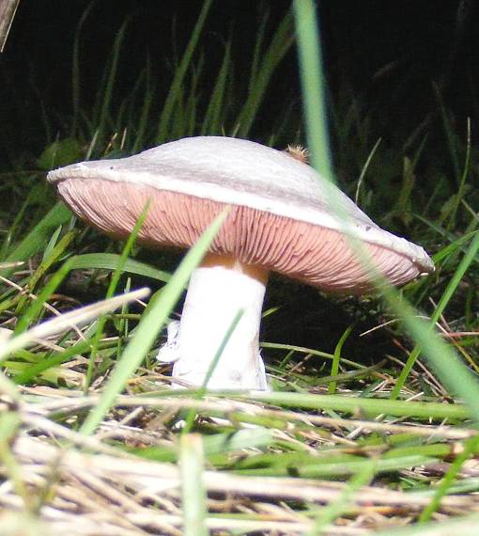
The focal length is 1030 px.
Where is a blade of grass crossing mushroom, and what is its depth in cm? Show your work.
Location: (150, 325)
Endpoints: (84, 433), (224, 211)
Size in pixels = √((224 − 84)² + (433 − 211)²) = 262 px
Physical size ≈ 4.3 cm
Depth = focal length × physical size / size in pixels = 1030 × 4.3 / 262 = 16.9 cm
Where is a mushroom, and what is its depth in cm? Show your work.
Location: (242, 244)
Endpoints: (48, 179), (428, 272)
Size in pixels = √((428 − 48)² + (272 − 179)²) = 391 px
Physical size ≈ 8.6 cm
Depth = focal length × physical size / size in pixels = 1030 × 8.6 / 391 = 22.7 cm
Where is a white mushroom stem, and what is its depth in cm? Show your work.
Location: (216, 322)
Endpoints: (215, 388), (228, 258)
Size in pixels = √((228 − 215)² + (388 − 258)²) = 131 px
Physical size ≈ 3.1 cm
Depth = focal length × physical size / size in pixels = 1030 × 3.1 / 131 = 24.4 cm
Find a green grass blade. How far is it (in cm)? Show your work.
Location: (363, 405)
Endpoints: (238, 396), (467, 413)
Size in pixels = √((467 − 238)² + (413 − 396)²) = 230 px
Physical size ≈ 4.3 cm
Depth = focal length × physical size / size in pixels = 1030 × 4.3 / 230 = 19.3 cm
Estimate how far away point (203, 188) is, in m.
0.202
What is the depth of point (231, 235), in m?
0.221
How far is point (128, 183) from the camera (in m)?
0.209
